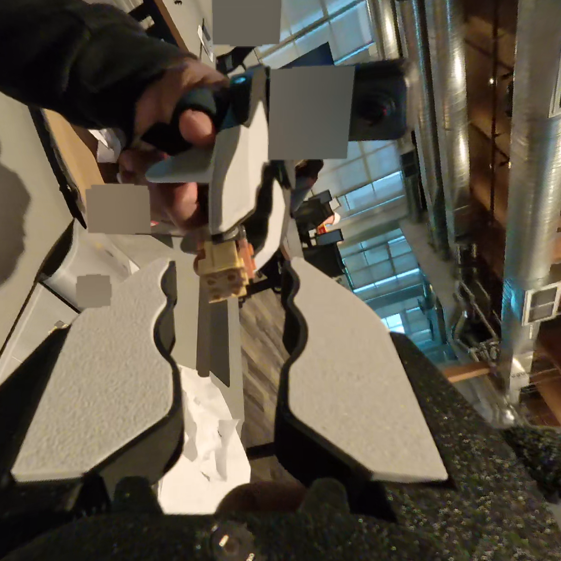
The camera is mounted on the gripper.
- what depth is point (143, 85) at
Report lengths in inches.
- 9.8 in or so.
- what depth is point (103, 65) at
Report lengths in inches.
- 9.8 in or so.
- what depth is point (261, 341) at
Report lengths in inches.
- 151.4 in or so.
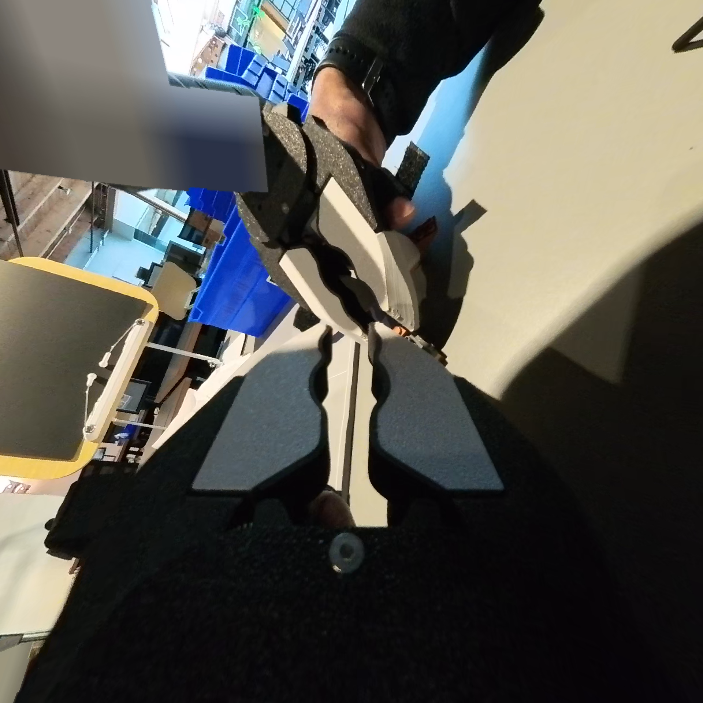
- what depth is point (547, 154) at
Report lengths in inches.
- 6.4 in or so.
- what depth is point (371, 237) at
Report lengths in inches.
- 6.1 in or so.
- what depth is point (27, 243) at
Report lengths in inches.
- 193.4 in or so.
